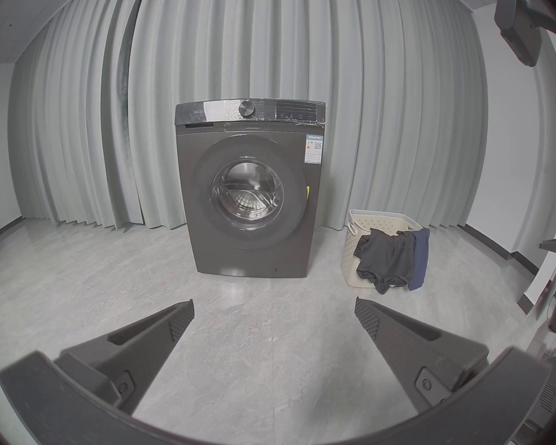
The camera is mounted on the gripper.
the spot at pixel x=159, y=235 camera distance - 120.8 cm
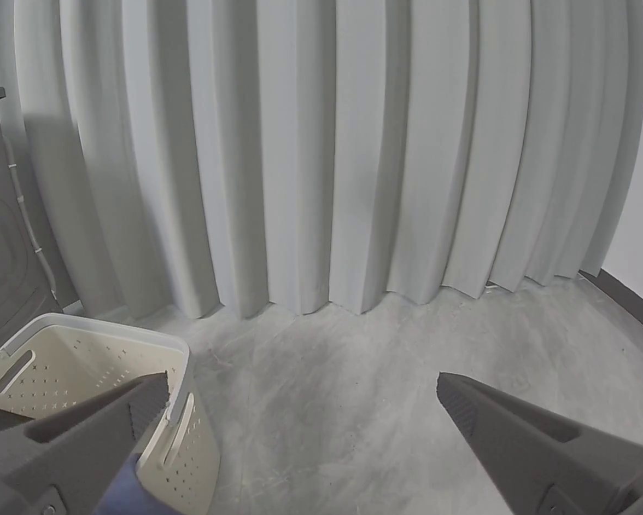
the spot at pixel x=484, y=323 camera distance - 94.3 cm
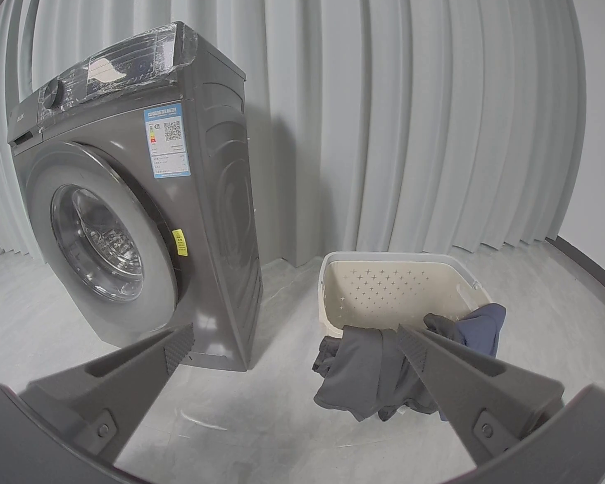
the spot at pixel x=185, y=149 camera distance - 27.1 cm
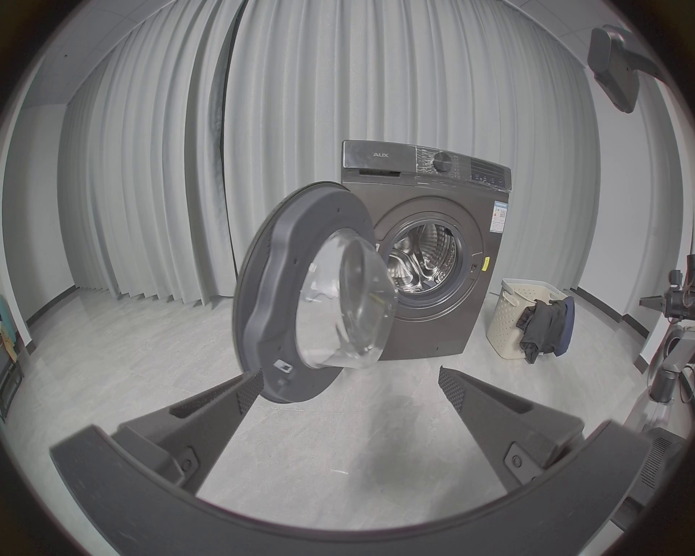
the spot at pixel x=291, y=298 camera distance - 24.4 cm
